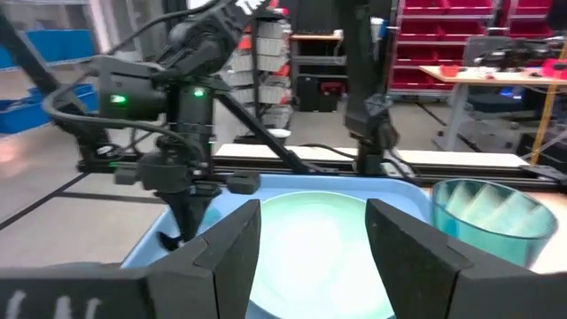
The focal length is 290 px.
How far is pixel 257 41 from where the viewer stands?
8.364 ft

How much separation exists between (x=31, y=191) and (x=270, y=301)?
2.422 metres

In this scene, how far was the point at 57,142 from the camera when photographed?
2.814 metres

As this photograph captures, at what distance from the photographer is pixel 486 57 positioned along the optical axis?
6.761 feet

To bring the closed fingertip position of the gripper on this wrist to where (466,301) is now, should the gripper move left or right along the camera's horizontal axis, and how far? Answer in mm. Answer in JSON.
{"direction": "right", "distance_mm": 25}

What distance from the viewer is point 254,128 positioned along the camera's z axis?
0.558 metres

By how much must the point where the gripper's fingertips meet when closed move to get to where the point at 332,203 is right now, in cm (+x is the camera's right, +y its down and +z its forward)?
(6.8, 5.0, 35.5)

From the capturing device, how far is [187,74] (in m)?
0.317

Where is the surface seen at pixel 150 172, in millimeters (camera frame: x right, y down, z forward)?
(-138, 11, 294)

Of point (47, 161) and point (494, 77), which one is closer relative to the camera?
point (494, 77)

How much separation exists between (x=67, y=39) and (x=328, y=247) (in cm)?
356.1

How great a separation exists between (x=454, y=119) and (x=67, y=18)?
448.3 cm

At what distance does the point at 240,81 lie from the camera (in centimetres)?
274.2

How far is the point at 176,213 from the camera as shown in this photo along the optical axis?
0.345 m

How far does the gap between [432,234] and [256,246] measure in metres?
0.052

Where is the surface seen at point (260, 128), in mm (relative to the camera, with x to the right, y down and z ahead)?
(-47, -65, 558)

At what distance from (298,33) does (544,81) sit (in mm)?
2556

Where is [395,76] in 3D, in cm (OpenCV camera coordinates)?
(147.0, -111.8, 376.2)

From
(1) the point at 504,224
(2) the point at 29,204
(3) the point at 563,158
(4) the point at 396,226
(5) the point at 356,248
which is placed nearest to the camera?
(4) the point at 396,226

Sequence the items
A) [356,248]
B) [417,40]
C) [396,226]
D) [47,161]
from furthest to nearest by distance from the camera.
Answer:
[417,40] > [47,161] > [356,248] > [396,226]

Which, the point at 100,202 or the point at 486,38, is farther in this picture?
the point at 486,38

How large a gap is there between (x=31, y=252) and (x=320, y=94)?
304.3 cm

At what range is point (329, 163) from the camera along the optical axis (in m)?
0.618

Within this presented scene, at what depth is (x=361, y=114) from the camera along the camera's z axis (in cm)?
51.5

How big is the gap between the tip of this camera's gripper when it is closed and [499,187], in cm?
24.3

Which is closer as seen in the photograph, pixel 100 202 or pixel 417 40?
pixel 100 202

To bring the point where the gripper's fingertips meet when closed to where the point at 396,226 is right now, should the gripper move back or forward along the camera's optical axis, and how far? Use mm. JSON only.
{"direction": "back", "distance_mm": 28}
